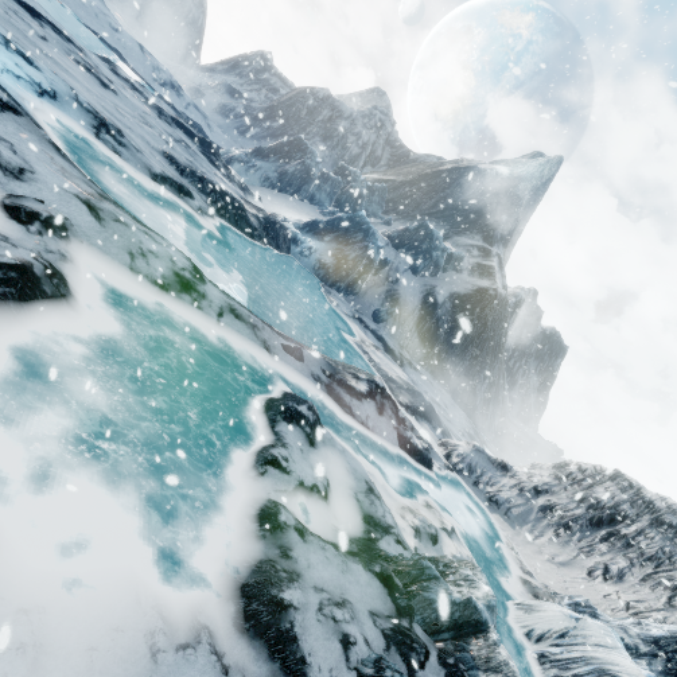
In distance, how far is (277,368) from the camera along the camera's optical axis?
10331 millimetres

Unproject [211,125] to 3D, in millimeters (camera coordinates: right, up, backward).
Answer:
(-17418, 29649, -60152)

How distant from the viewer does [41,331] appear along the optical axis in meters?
5.29

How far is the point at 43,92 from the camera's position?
491 inches

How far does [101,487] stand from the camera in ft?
14.5

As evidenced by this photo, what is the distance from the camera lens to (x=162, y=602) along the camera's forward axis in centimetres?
381

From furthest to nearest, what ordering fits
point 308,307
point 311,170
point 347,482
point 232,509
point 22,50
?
point 311,170 > point 308,307 > point 22,50 > point 347,482 > point 232,509

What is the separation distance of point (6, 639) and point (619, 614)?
16.4 metres

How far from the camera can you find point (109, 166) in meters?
12.8

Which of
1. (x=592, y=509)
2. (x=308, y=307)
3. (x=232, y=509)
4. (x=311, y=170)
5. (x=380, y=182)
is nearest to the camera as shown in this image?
(x=232, y=509)

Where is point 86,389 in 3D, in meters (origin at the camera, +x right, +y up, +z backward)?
(-2.98, -0.60, -5.30)

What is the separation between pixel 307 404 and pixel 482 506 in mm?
10432

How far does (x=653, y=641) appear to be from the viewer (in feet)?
35.5

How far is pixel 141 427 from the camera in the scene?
557cm

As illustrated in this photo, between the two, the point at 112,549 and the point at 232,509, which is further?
the point at 232,509

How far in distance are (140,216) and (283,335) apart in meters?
5.02

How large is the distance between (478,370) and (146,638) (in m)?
37.9

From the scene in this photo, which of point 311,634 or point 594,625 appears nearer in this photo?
point 311,634

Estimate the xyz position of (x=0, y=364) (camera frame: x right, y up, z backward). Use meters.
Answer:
(-3.44, -0.25, -4.59)

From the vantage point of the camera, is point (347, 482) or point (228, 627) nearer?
point (228, 627)

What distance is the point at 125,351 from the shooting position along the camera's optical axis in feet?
21.2

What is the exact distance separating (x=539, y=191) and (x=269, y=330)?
6229 cm

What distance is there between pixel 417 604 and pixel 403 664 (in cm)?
98
